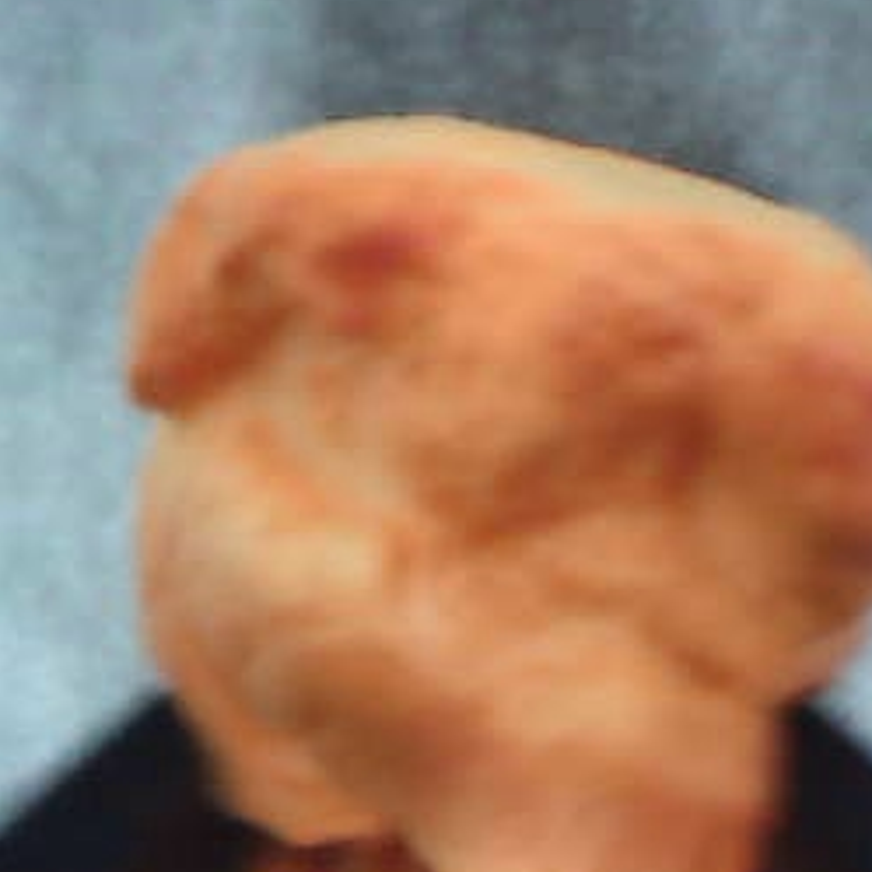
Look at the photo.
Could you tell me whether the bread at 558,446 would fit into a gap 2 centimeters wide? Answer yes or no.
No
